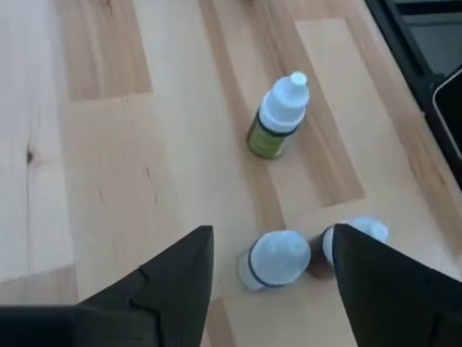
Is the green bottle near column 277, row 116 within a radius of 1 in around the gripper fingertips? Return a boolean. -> false
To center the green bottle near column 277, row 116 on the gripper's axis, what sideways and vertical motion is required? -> 0.1 in right, 1.3 in up
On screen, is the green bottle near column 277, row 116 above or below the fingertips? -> above
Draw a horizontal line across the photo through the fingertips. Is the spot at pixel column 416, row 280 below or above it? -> below
